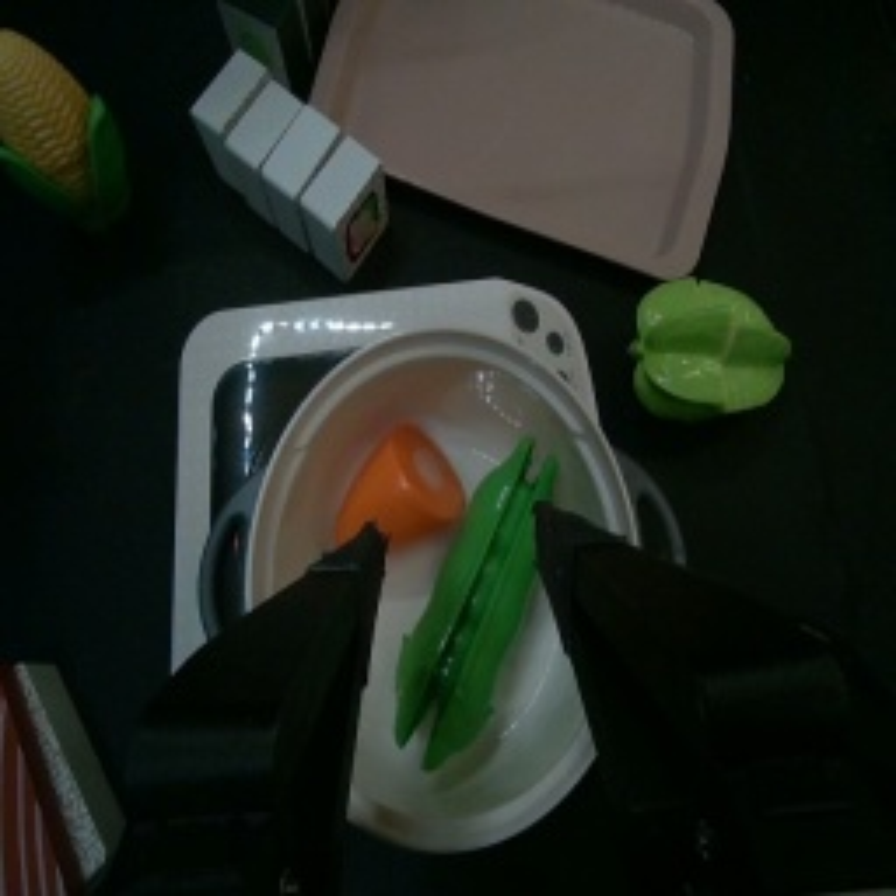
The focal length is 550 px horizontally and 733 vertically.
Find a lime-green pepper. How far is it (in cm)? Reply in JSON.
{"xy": [712, 344], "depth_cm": 23.2}
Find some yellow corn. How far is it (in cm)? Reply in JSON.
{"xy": [50, 127], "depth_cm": 23.0}
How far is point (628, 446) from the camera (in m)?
0.258
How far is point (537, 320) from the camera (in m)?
0.245
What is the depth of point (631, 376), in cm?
26.6
